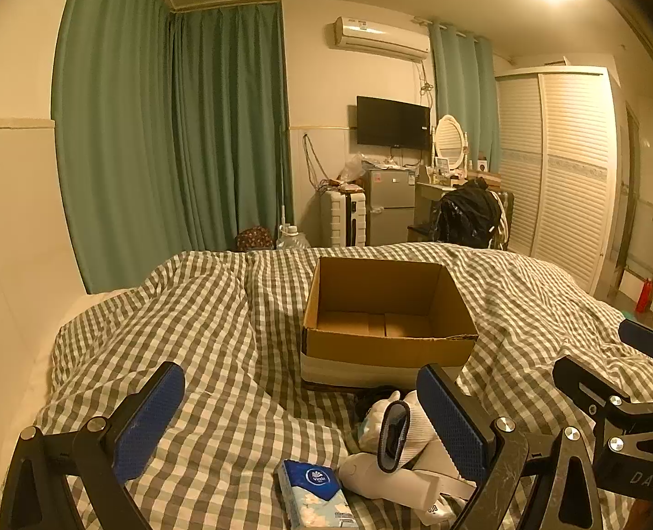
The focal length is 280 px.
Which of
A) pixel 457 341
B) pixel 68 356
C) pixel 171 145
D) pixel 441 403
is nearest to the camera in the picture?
pixel 441 403

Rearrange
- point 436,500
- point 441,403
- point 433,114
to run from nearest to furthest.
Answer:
point 441,403 → point 436,500 → point 433,114

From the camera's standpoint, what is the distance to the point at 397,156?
7.659 feet

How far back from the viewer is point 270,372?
34.3cm

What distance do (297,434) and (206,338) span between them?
0.562 ft

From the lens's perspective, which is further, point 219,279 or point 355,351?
point 219,279

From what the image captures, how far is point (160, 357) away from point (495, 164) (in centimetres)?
325.6

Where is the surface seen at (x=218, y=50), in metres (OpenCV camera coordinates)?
(-0.831, -1.818, 1.714)

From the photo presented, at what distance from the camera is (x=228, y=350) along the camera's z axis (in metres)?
0.333

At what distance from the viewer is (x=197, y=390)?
0.252m

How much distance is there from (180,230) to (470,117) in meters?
2.920

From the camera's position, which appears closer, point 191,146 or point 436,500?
point 436,500

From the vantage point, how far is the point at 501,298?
434 mm

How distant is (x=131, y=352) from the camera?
0.818ft

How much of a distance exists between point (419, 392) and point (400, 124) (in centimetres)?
254.5

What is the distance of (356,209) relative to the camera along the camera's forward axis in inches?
78.49

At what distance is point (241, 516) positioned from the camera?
0.129 meters

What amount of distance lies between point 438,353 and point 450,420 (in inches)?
9.81

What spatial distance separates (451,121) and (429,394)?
2843 millimetres

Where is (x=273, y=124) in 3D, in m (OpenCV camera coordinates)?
(-0.419, -1.189, 2.119)

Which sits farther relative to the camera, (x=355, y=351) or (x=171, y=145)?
(x=171, y=145)

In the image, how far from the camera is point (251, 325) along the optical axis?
0.449 meters

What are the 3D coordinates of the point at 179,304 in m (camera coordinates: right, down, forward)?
(-0.205, 0.053, 0.351)
